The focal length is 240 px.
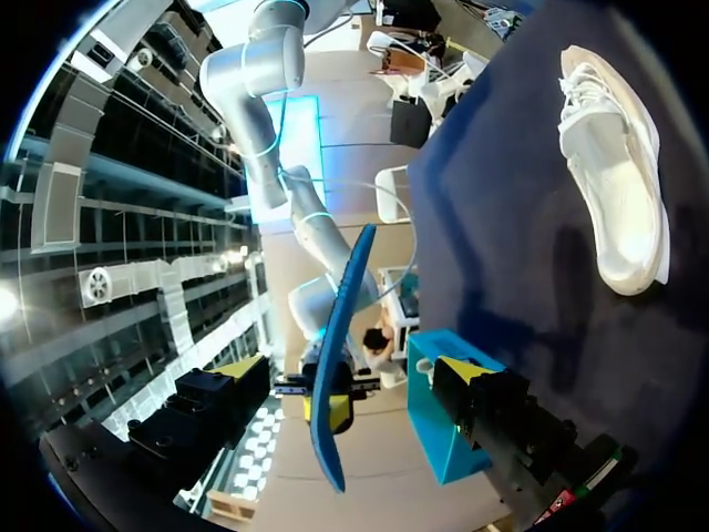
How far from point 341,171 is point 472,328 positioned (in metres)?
1.913

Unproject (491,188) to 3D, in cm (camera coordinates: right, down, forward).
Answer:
(29.9, -17.8, 41.8)

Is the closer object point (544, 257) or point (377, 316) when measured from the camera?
point (544, 257)

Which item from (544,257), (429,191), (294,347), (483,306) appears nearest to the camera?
(544,257)

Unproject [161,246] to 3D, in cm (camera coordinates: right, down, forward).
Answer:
(-422.1, -55.3, 388.8)

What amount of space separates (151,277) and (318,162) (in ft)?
12.712

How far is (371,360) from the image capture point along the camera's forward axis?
76.41 inches

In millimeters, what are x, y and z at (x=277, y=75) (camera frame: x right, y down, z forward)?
(-122, -318, 267)

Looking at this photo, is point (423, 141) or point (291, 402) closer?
point (423, 141)

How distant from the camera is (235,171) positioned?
6017mm

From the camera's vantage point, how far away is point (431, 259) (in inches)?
32.53

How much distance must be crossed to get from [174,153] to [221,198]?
1896mm

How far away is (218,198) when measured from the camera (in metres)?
5.251

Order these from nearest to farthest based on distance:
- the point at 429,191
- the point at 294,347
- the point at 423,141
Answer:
the point at 429,191 → the point at 423,141 → the point at 294,347

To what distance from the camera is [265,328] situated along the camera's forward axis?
6475mm

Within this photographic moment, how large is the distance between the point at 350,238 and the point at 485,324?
1.920m

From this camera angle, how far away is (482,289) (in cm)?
49.9

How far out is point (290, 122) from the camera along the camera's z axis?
1.556m

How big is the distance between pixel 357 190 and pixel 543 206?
200.7cm

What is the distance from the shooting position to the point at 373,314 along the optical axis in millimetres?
2543

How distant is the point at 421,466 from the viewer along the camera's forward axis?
1.411 metres

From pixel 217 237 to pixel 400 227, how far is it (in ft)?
18.991

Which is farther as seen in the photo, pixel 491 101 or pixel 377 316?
pixel 377 316
